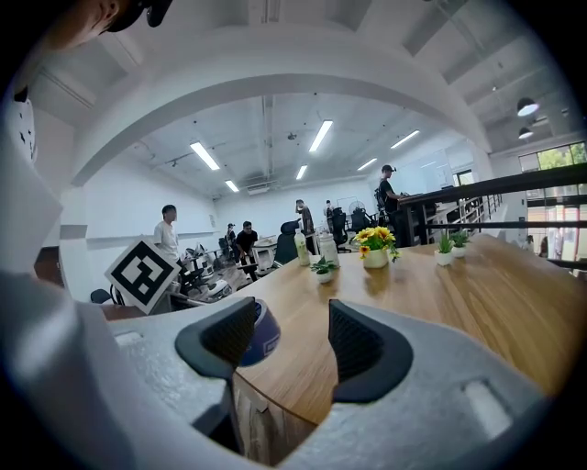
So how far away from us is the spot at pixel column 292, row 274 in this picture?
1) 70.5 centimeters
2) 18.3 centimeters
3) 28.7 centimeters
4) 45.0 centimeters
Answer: 1
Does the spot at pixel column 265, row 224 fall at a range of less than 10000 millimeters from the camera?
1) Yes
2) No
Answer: 1
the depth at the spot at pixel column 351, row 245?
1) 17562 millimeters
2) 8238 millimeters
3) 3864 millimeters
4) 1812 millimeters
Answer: 3
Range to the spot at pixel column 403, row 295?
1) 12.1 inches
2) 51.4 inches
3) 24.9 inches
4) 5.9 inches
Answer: 1
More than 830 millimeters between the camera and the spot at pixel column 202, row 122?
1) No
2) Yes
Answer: 2
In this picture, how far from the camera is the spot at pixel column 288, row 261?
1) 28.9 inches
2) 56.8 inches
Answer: 2
